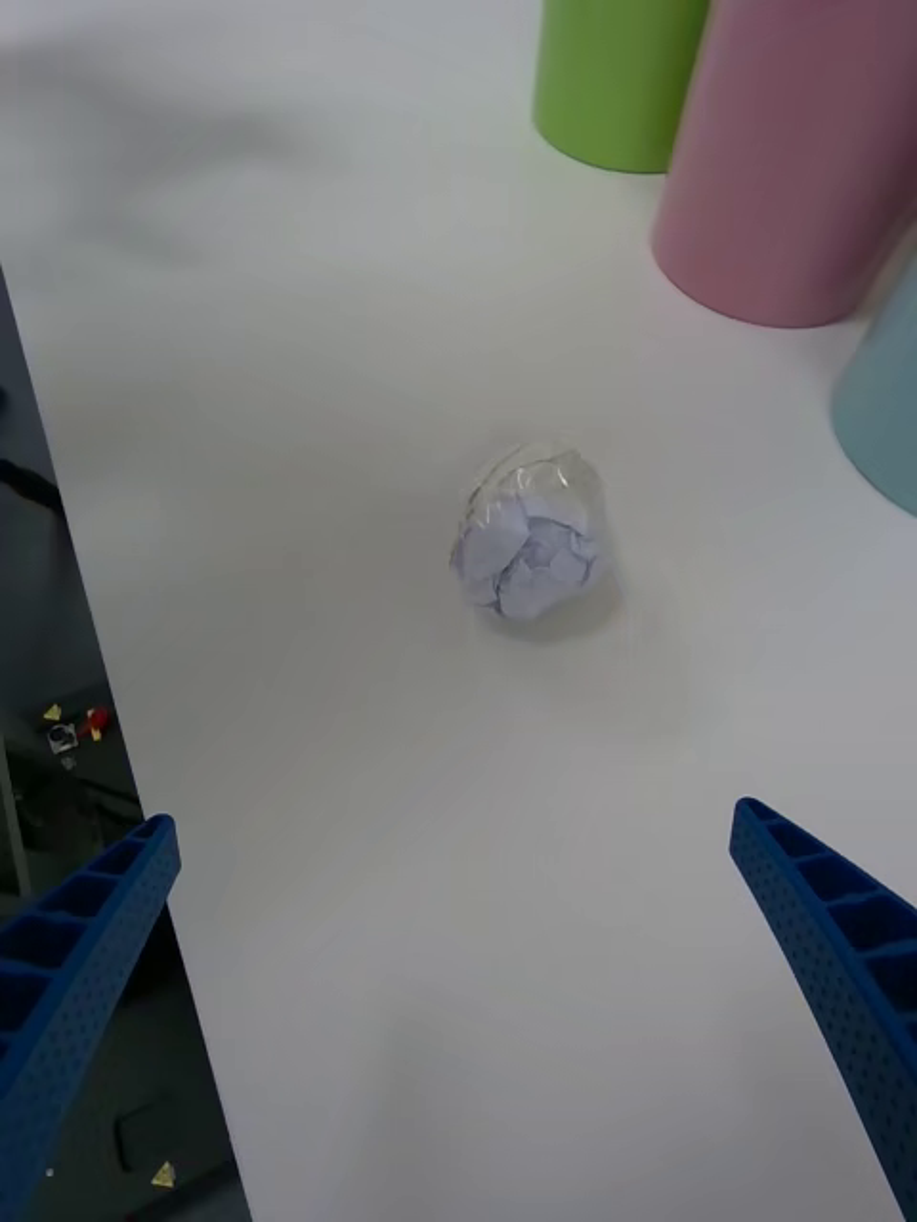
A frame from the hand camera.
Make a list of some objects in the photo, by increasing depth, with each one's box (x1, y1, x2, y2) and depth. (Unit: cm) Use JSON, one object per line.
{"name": "crumpled paper ball", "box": [451, 445, 609, 621], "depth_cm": 30.3}
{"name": "pink cup", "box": [653, 0, 917, 327], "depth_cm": 39.7}
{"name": "green cup", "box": [535, 0, 709, 172], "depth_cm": 50.1}

